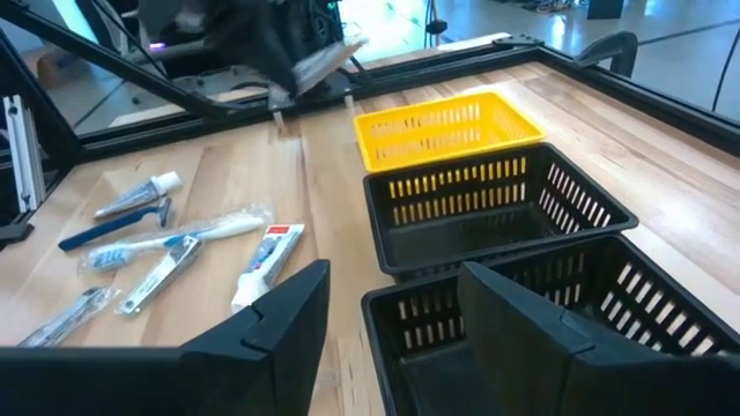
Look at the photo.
Does pixel 554,215 appear deeper in the image than pixel 137,258?
No.
What is the distance between the camera and the black baskets at 496,208? Tell me briefly.
It's roughly 32.3 centimetres from the lens.
For the log: distance between pixel 696,197 and the black baskets at 496,208? Tell me briefly.
Best guess: 15.9 centimetres.
Find the distance between pixel 106,253 and the camera. Tell me briefly.
Depth: 34.3 centimetres.
Find the depth of pixel 696,197. Tell me briefly.
Roughly 30.4 centimetres from the viewpoint.
what depth is pixel 318,338 at
Tell me briefly.
Approximately 9.0 centimetres.
